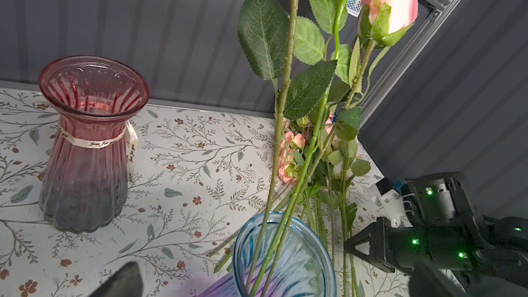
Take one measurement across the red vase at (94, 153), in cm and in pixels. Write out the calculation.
Actual span ~ 22.1 cm
Edge pixels: (94, 56), (94, 230)
Span in the image = 230 - 56 = 174 px
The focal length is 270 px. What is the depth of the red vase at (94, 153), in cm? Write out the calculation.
Depth = focal length * actual span / span in the image = 270 * 22.1 / 174 = 34.3 cm
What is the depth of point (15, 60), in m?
0.50
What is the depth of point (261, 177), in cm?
61.2
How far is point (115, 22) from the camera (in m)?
0.52
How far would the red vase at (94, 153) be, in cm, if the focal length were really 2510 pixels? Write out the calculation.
Depth = focal length * actual span / span in the image = 2510 * 22.1 / 174 = 318.8 cm
